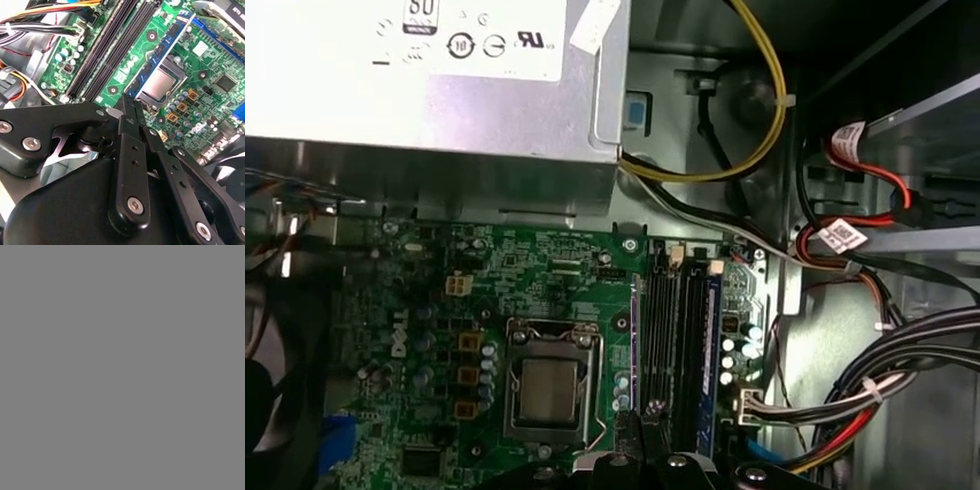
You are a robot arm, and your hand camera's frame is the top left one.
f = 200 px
more distant of the ram at (164, 51) / the CPU at (161, 84): CPU
farther from viewpoint the spot at pixel (200, 191) vs the spot at pixel (231, 15): spot at pixel (231, 15)
the spot at pixel (190, 215) camera depth (centimeters): 7
greater camera distance (the spot at pixel (114, 123), the spot at pixel (222, 129)): spot at pixel (222, 129)
the spot at pixel (212, 153) camera depth (centimeters): 29
the spot at pixel (75, 99) z distance from camera (centimeters): 25
